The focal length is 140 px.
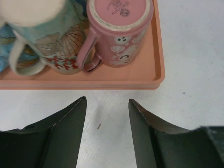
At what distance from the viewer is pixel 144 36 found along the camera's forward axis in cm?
28.9

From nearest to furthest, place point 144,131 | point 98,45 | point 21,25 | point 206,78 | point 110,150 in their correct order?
point 144,131
point 21,25
point 98,45
point 110,150
point 206,78

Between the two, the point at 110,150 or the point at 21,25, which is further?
the point at 110,150

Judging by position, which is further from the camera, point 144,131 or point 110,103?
point 110,103

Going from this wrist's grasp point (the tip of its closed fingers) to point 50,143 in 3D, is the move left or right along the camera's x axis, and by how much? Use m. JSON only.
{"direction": "left", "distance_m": 0.025}

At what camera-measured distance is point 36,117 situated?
27.0 cm

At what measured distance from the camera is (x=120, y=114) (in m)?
0.272

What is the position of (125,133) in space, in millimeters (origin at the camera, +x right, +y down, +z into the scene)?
(27, 92, 265)

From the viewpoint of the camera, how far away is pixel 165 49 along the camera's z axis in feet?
0.977

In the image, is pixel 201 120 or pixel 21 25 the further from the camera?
pixel 201 120

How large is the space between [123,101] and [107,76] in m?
0.060

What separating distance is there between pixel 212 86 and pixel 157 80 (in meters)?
0.130

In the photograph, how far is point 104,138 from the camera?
26.3 centimetres

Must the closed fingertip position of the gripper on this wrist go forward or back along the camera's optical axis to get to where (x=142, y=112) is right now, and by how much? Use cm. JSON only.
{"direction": "back", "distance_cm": 4.8}

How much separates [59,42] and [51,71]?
0.116m

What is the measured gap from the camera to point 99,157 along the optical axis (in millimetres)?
256

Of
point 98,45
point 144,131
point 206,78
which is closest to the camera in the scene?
point 144,131

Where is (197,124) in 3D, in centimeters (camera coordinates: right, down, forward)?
(17.0, 7.6, 26.7)

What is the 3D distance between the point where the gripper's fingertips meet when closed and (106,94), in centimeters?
13.0

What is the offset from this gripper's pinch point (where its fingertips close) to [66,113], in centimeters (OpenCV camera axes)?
(-2.7, 0.3, -5.1)

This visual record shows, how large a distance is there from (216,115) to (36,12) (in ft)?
1.122

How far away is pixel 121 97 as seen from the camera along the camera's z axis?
0.911 ft

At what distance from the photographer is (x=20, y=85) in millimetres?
255

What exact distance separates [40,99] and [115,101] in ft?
0.500

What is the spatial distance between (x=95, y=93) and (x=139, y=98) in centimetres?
9.0

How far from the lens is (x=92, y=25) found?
0.171m

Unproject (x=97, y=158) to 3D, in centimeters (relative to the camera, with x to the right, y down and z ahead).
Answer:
(-2.7, 13.6, 25.6)
